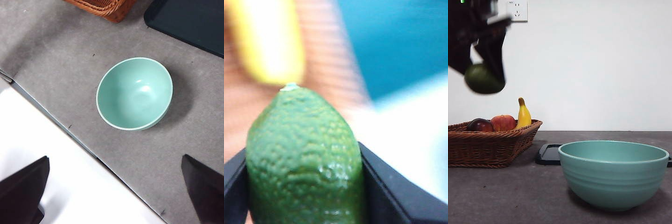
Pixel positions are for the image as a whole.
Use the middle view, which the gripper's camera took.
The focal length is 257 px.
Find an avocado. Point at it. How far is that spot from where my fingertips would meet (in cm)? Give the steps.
Where the fingertips would meet: pixel (308, 150), depth ≈ 12.3 cm
Avocado: pixel (303, 159), depth ≈ 8.3 cm
Ahead = object depth - fingertip depth = 8.3 - 12.3 = -4.0 cm
Right of the fingertips ≈ -0.2 cm
Down from the fingertips ≈ -0.7 cm
Straight-line distance = √(ahead² + right² + down²) = √((-4.0)² + (-0.2)² + (-0.7)²) = 4.1 cm
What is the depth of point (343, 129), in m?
0.097
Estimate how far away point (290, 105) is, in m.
0.100
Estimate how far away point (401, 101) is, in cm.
29.5
